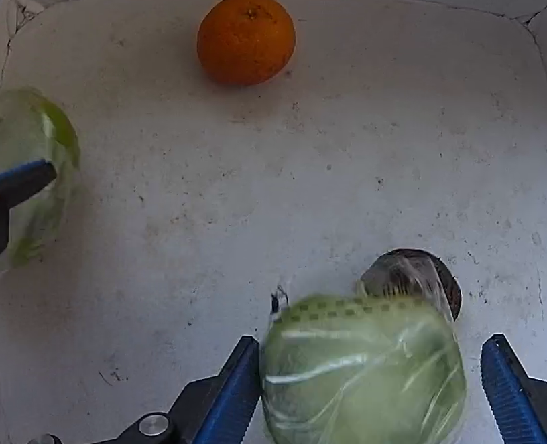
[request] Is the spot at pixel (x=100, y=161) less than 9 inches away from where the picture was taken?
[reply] yes
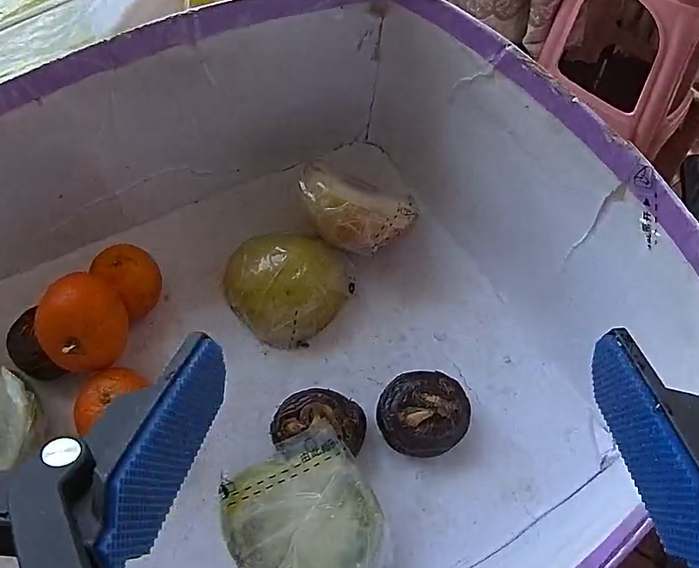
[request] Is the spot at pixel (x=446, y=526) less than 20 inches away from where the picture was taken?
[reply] yes
